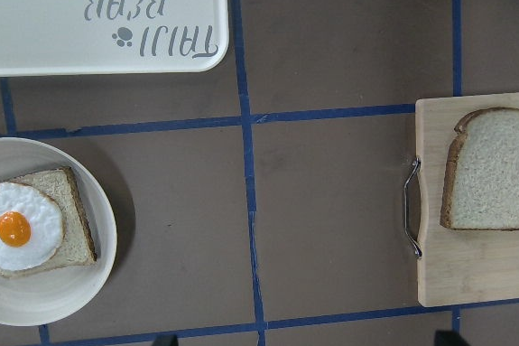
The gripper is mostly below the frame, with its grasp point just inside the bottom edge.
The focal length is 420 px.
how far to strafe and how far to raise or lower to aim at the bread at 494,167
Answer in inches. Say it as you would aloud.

Nine inches right, two inches up.

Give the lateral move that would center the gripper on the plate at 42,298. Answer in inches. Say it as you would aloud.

Ten inches left.

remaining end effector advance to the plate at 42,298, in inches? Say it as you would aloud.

Eleven inches.

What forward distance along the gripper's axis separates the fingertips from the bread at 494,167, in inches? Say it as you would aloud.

Twelve inches.

